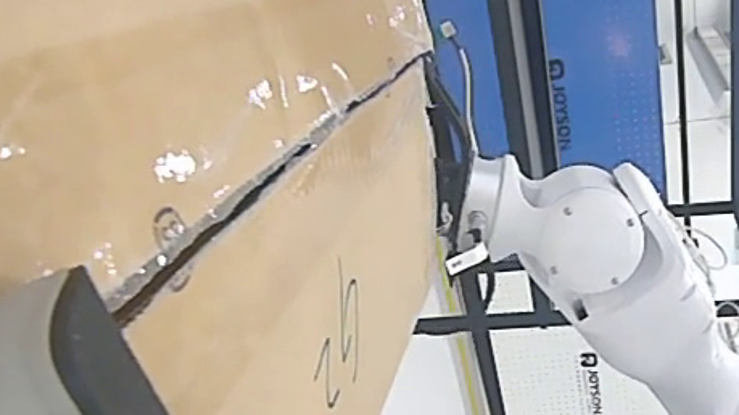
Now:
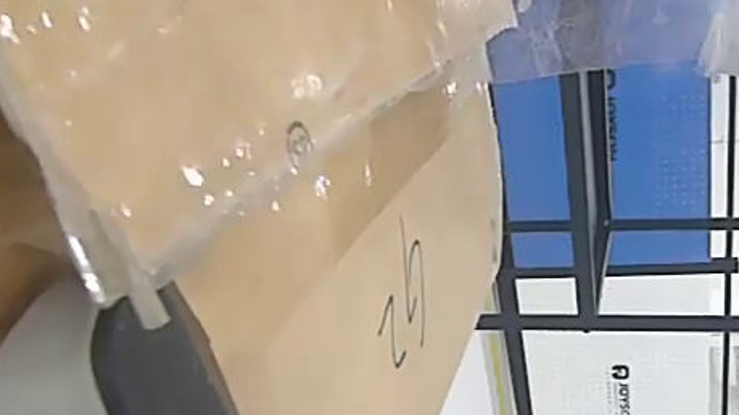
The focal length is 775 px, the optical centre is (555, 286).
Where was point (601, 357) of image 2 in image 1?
[568, 347]
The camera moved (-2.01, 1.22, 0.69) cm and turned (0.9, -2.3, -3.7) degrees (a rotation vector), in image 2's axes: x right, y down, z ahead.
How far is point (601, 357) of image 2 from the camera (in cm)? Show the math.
In image 1: (568, 347)
Lens distortion: small
Without the rotation = (568, 347) rotated by (-0.9, 2.3, 3.7) degrees = (595, 361)
Disparity in x = 595 - 601 = -6 px, too small to triangulate
Depth by eye ≈ 346.7 cm
